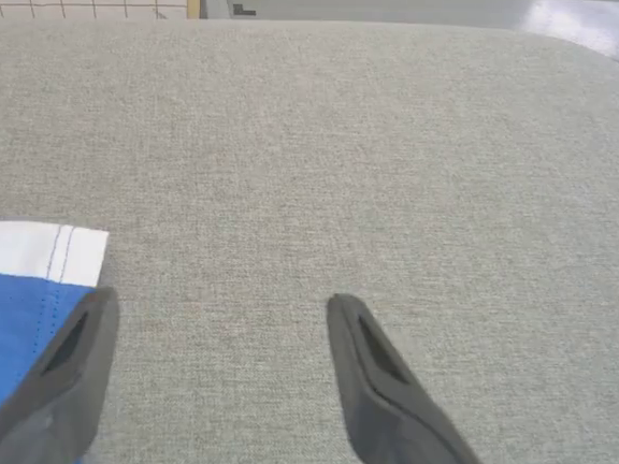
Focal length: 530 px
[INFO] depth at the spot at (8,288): 6.8 inches
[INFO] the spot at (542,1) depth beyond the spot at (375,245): 37.2 inches
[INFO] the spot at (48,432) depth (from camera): 2.7 inches
